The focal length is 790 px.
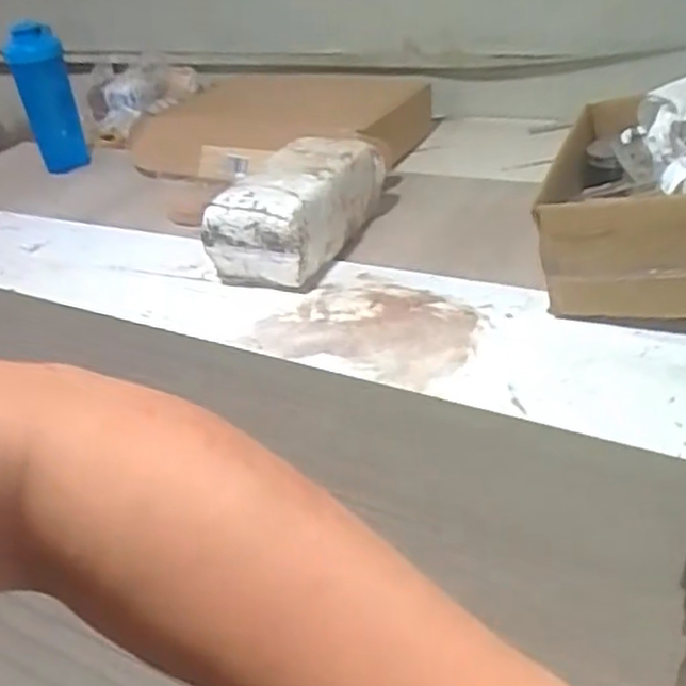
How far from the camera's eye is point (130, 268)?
0.994 metres

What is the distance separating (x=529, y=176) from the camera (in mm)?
1139

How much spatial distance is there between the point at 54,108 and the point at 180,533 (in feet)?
4.081

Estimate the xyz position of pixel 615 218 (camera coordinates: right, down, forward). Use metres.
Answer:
(0.233, -0.106, 0.667)

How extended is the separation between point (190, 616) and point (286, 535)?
0.035 metres

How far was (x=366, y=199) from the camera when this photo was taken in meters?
0.975

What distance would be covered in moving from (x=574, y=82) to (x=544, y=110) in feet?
0.217

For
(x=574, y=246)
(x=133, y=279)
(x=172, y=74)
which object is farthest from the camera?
(x=172, y=74)

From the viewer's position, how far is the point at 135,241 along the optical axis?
1.056m

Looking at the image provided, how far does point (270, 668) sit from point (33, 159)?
4.399ft

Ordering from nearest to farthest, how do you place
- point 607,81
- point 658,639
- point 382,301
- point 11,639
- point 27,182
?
point 658,639 → point 11,639 → point 382,301 → point 607,81 → point 27,182

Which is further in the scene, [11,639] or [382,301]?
[382,301]

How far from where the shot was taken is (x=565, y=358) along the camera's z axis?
0.726 meters

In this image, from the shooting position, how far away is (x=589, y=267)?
2.344 feet

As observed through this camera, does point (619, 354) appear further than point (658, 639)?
Yes

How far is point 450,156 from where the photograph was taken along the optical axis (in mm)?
1211

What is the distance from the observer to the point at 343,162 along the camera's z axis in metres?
0.933

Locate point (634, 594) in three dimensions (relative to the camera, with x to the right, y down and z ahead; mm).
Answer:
(153, 132, 420)

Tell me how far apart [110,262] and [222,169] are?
25.0 cm

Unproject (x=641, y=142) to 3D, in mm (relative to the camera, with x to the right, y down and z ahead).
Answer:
(325, -219, 846)

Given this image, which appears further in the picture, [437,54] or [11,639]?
[437,54]

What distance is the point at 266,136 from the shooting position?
112.5 cm
